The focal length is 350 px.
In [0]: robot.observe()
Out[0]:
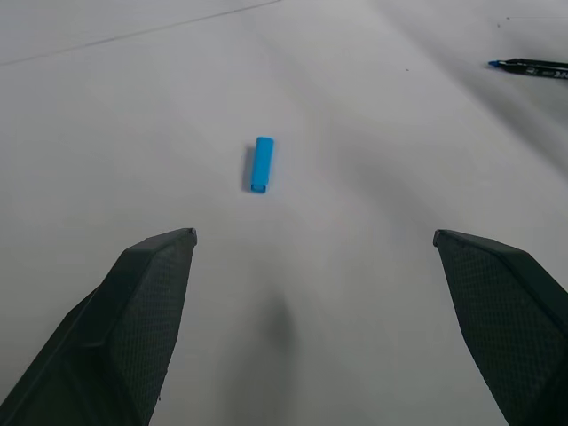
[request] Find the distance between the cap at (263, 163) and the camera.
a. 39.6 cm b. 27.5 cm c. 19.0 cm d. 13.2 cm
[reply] c
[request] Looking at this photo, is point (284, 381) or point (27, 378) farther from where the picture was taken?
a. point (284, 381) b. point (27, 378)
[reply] a
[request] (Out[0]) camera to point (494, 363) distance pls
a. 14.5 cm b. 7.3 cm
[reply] b
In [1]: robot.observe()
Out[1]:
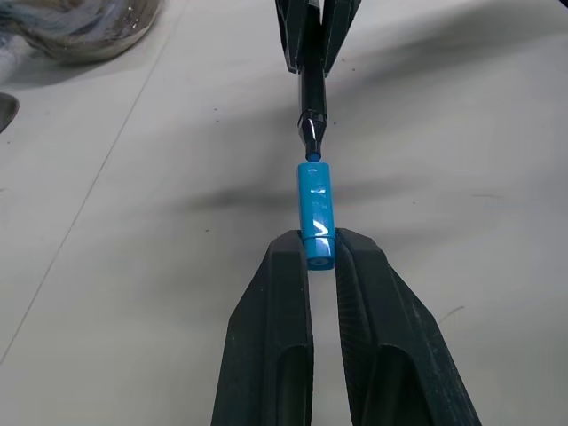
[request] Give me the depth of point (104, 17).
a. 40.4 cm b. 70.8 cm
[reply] a
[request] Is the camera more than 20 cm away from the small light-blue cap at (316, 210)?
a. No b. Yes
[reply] a
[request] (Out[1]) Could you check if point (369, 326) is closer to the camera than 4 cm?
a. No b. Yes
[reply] a
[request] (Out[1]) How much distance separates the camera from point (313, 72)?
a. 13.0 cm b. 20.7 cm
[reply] a
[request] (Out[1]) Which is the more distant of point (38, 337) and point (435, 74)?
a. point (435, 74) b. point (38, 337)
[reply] a
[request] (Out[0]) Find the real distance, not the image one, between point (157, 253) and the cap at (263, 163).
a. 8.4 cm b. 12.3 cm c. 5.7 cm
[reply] b
